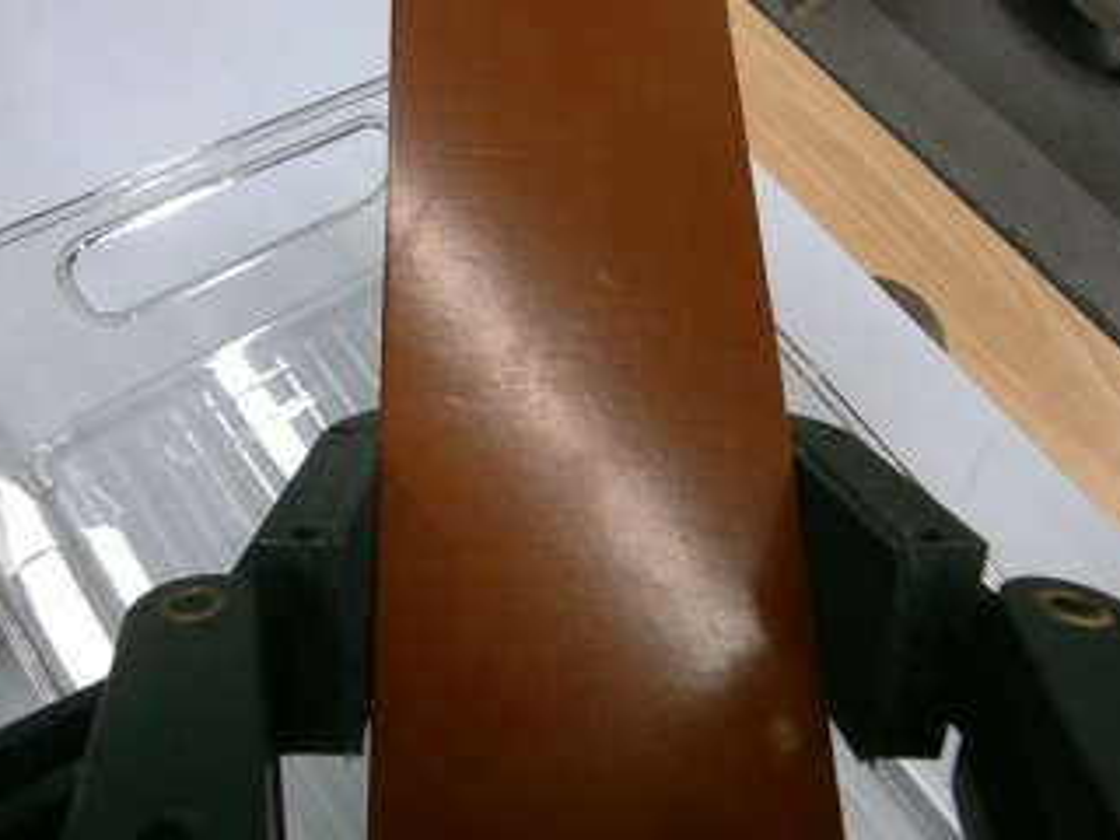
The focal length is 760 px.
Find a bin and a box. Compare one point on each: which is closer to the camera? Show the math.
Bin: at (120, 421), depth ~ 20.9 cm
Box: at (586, 435), depth ~ 8.7 cm
Compare the depths: 8.7 < 20.9
Closer: box
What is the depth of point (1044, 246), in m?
1.19
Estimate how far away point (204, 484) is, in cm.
20.6
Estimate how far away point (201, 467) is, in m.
0.21
